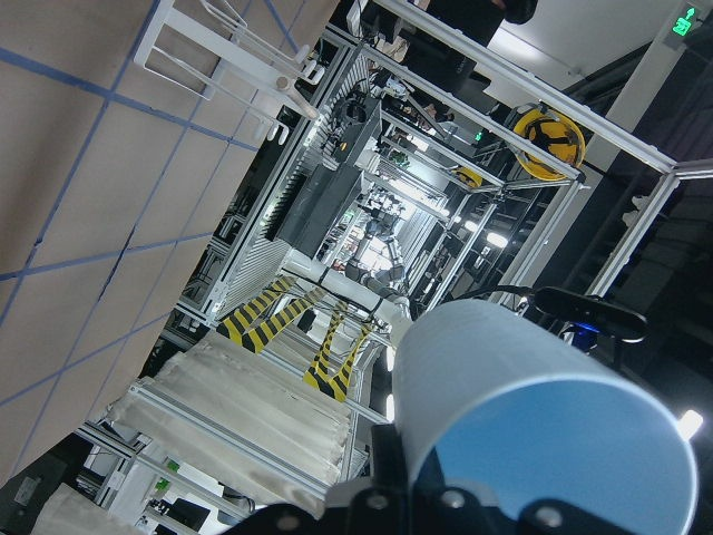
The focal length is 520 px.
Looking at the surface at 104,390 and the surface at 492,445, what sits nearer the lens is the surface at 492,445.
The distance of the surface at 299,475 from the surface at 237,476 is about 920 millimeters.
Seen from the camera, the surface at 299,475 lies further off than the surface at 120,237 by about 608 millimeters.
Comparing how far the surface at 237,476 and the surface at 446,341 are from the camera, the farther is the surface at 237,476.
